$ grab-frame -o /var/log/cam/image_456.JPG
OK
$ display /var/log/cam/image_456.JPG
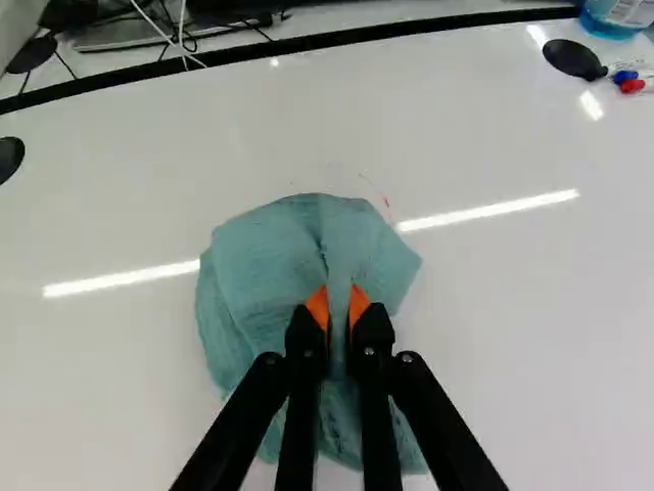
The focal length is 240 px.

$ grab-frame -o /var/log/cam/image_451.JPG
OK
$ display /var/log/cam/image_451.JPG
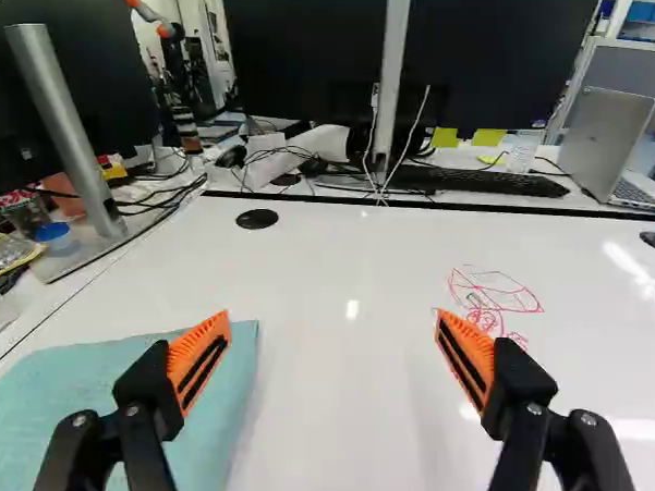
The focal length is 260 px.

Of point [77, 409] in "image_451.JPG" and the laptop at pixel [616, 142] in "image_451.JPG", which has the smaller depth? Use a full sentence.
The nearer to the camera, of point [77, 409] in "image_451.JPG" and the laptop at pixel [616, 142] in "image_451.JPG", is point [77, 409] in "image_451.JPG".
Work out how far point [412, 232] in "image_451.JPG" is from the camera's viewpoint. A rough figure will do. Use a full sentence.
The range from the camera to point [412, 232] in "image_451.JPG" is 52 cm.
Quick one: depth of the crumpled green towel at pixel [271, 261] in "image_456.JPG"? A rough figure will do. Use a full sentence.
The scene depth at the crumpled green towel at pixel [271, 261] in "image_456.JPG" is 18 cm.
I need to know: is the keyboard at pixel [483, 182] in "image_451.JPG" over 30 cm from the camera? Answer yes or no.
Yes
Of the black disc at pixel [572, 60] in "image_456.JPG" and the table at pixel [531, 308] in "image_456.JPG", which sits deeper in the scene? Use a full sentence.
For the black disc at pixel [572, 60] in "image_456.JPG" versus the table at pixel [531, 308] in "image_456.JPG", the deeper object is the black disc.
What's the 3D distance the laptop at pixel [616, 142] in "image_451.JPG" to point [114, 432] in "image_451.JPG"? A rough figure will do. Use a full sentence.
The estimated distance from point [114, 432] in "image_451.JPG" to the laptop at pixel [616, 142] in "image_451.JPG" is 93 cm.
